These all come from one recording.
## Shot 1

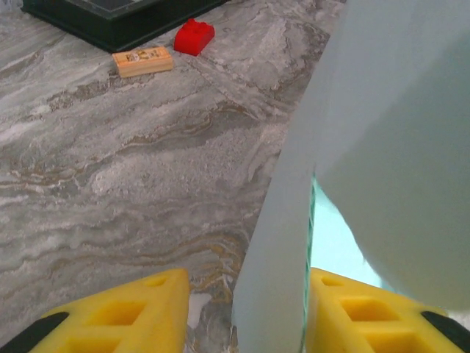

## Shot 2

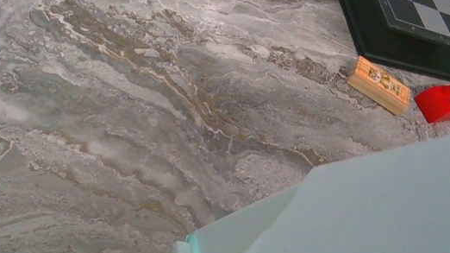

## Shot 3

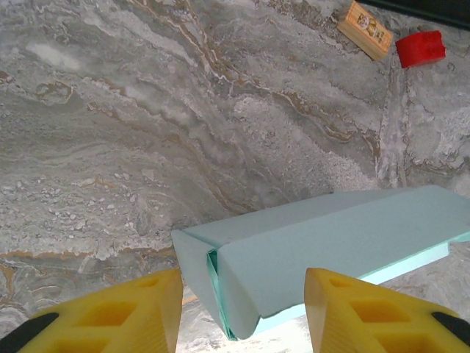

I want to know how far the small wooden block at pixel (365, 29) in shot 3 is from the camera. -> 29.4 centimeters
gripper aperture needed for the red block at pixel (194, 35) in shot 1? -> 3.6 centimeters
